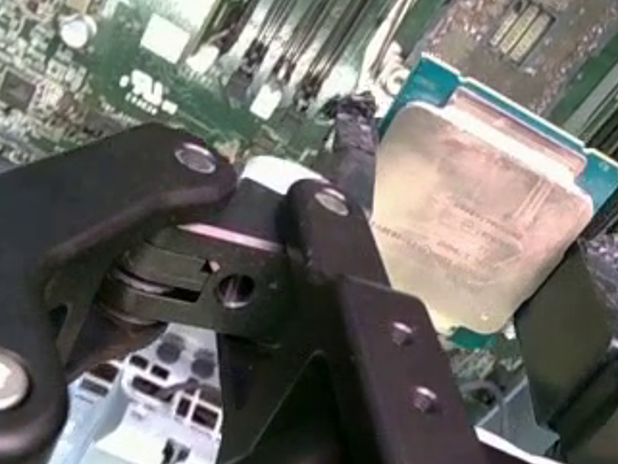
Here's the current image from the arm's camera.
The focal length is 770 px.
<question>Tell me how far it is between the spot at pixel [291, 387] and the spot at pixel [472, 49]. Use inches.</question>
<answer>around 7in</answer>
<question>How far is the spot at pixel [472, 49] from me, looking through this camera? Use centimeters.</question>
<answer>around 25cm</answer>
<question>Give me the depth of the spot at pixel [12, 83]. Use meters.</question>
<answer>around 0.28m</answer>
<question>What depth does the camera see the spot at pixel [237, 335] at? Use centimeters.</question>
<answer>around 11cm</answer>
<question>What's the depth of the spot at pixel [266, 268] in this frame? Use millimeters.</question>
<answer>around 104mm</answer>
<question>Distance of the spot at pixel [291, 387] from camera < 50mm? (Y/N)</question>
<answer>N</answer>
